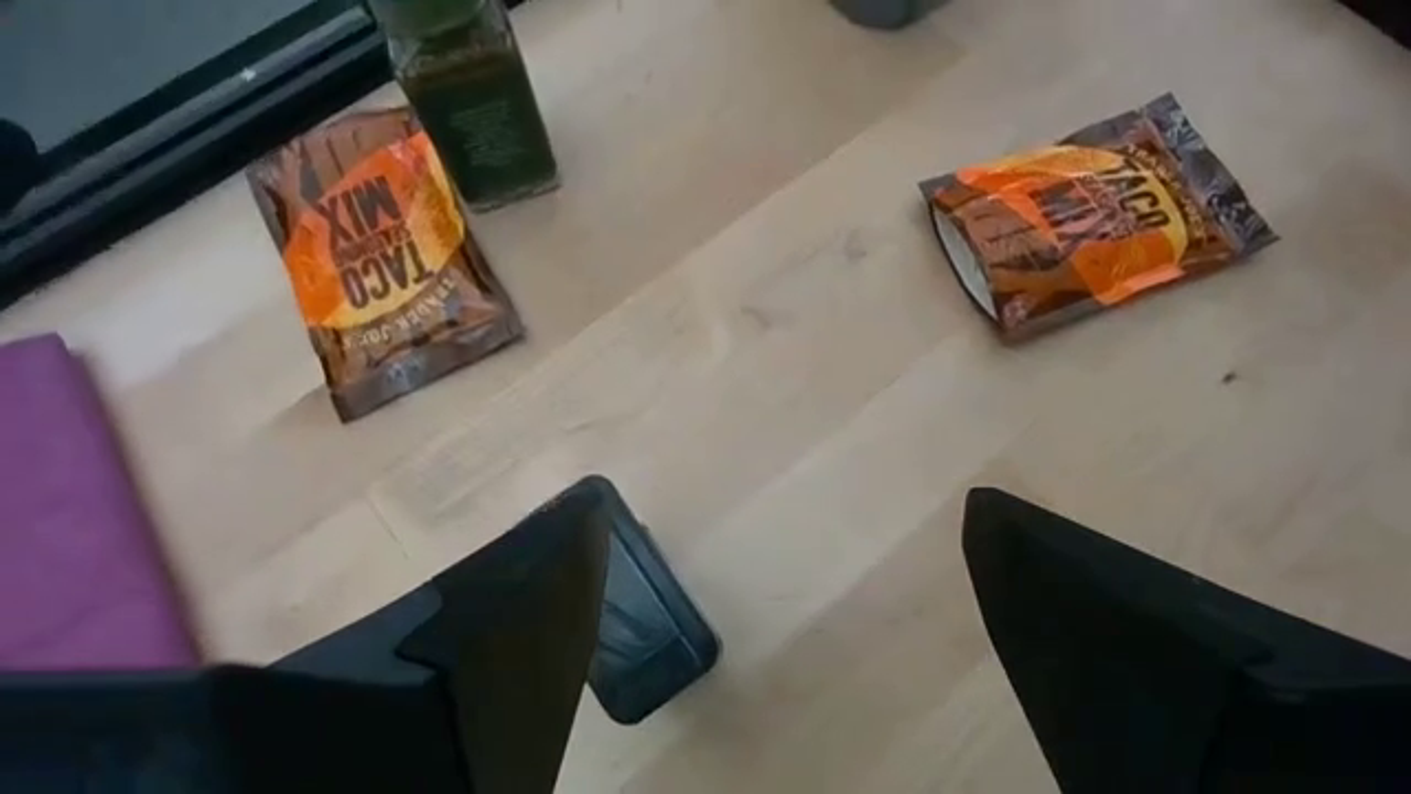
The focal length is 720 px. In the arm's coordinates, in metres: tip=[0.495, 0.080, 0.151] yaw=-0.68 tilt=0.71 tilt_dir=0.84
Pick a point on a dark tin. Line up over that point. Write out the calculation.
Dark tin: pixel (642, 636)
Where the gripper would land: (725, 612)
Error right in the picture ≈ -0.024 m
Error up in the picture ≈ -0.012 m
Picture right, in the arm's axes = (cos(yaw), sin(yaw)) = (cos(-0.68), sin(-0.68)) = (0.778, -0.629)
Picture up, in the arm's axes = (-sin(yaw), cos(yaw)) = (0.629, 0.778)
Move = error right × picture right + error up × picture up = -0.024 × (0.778, -0.629) + (-0.012) × (0.629, 0.778) = (-0.026, 0.006) m
New position = tip + move = (0.495, 0.080) + (-0.026, 0.006) = (0.469, 0.086) m
Distance to move = √((-0.026)² + 0.006²) = 0.027 m
Lined up before the move (within 0.02 m)? 0.027 ≥ 0.02, so no
